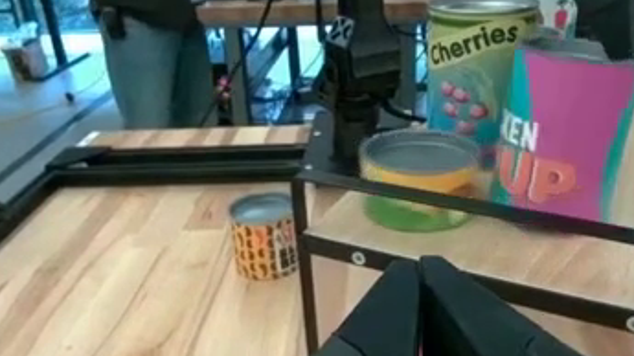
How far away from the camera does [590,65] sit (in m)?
0.26

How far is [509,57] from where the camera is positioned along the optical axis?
0.34 m

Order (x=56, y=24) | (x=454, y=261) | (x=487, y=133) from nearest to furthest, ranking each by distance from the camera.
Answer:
(x=454, y=261) → (x=487, y=133) → (x=56, y=24)

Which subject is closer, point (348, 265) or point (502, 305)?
point (502, 305)

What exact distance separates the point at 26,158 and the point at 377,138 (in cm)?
288.9

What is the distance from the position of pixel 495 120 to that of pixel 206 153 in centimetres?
47.2

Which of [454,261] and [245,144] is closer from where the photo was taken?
[454,261]

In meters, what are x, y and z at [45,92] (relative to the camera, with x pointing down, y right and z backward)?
(-0.529, -1.677, -3.803)

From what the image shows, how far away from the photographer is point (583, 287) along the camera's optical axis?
25.3cm

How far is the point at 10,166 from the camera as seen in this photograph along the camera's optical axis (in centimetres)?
279.8

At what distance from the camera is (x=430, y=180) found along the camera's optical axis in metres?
0.29

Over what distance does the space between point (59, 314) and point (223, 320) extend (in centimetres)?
13.8

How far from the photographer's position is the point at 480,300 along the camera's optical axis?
84 mm

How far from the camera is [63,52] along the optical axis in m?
4.14

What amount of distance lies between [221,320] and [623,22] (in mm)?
358

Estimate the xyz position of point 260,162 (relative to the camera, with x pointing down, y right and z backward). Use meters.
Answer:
(-0.019, -0.067, -0.724)

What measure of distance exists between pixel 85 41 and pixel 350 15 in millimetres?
4134

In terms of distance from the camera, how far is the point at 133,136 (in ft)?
2.83

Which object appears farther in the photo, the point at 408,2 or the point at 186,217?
the point at 408,2

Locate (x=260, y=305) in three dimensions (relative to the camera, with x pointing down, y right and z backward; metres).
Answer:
(0.106, -0.046, -0.497)

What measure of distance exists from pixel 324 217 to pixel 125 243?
341 mm

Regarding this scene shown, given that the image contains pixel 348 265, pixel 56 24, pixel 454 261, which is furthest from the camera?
pixel 56 24

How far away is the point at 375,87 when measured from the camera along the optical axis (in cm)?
64.9
